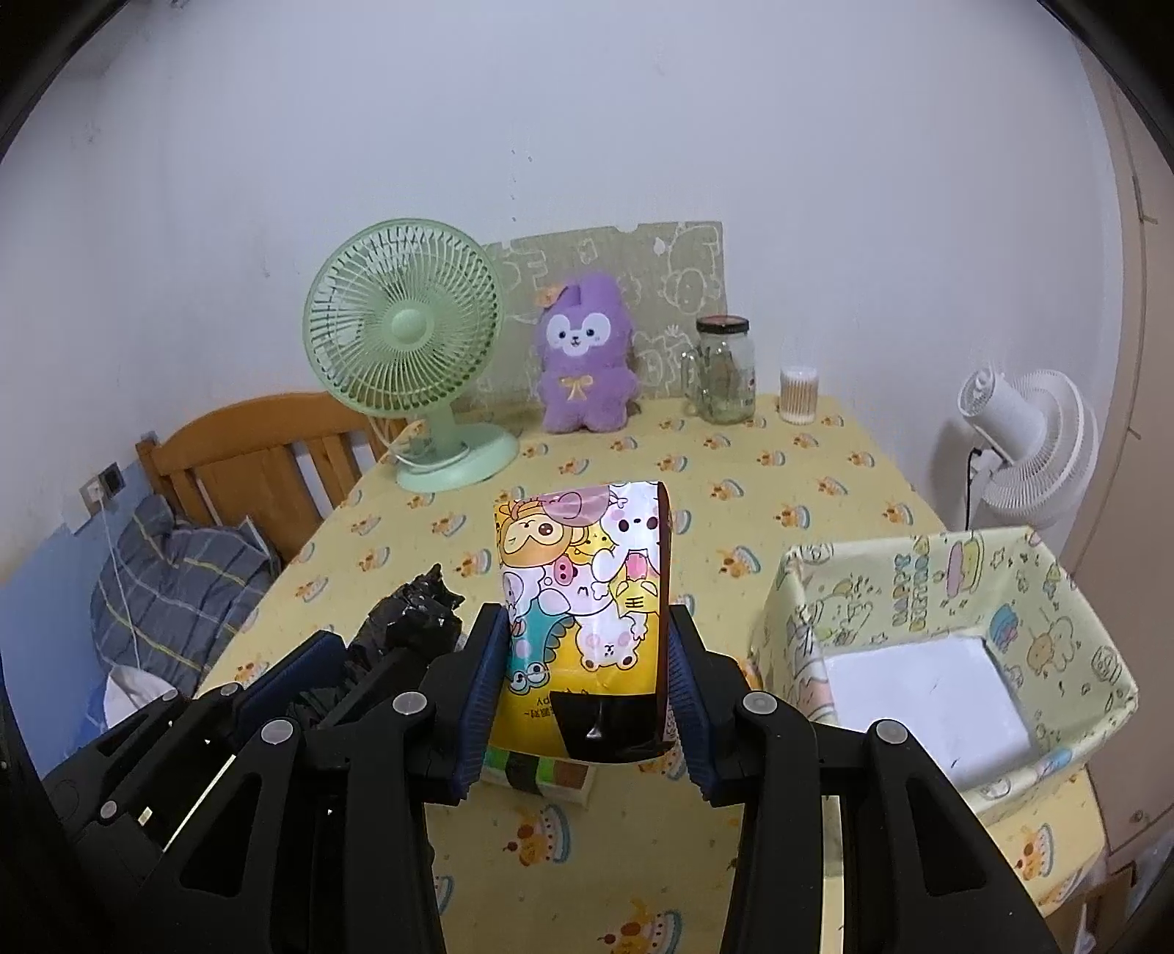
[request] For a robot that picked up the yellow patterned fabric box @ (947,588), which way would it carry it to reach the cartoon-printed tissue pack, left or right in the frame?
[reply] left
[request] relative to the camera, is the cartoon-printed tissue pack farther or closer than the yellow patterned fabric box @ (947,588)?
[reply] closer
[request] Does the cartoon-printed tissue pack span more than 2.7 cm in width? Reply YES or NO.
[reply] YES
